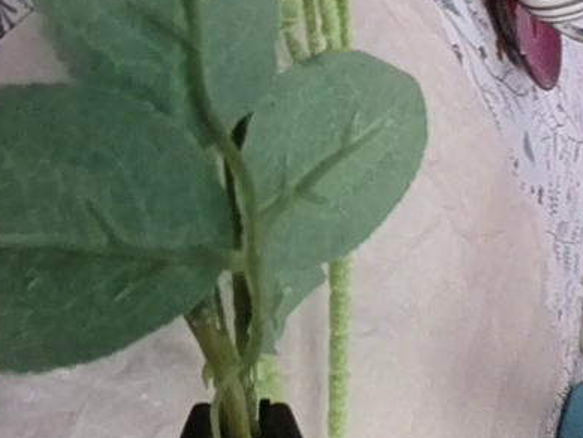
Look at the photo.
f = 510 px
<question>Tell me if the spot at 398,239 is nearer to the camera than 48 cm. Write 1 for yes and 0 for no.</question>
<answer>1</answer>
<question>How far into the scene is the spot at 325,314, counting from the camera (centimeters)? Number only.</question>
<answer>17.7</answer>
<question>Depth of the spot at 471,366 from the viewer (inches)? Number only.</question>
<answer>10.9</answer>
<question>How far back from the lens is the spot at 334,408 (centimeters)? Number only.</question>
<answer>18.2</answer>
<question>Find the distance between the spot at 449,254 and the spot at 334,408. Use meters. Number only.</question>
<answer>0.103</answer>
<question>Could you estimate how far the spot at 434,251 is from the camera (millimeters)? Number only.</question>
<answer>235</answer>
